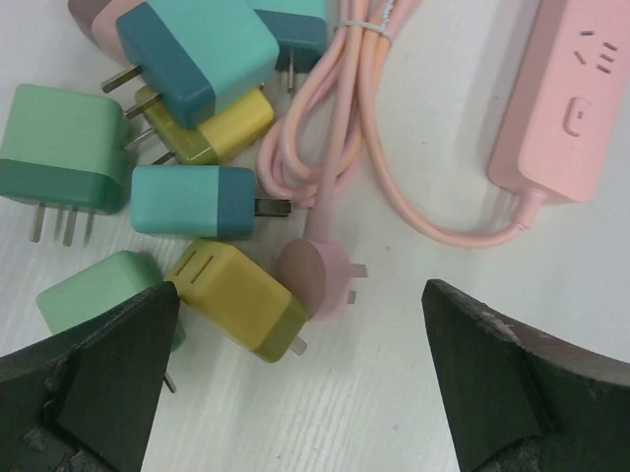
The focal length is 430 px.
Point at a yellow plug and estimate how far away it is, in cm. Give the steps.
Pixel: (224, 285)
Edge pixels: (222, 330), (266, 272)
Size in the image = sqrt((266 - 222)**2 + (330 - 272)**2) = 73 px
True size ~ 2.6 cm
Distance = focal length * true size / size in the image = 430 * 2.6 / 73 = 15.3 cm
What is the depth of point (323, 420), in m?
0.199
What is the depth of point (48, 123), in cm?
16.3
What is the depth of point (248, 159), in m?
0.200
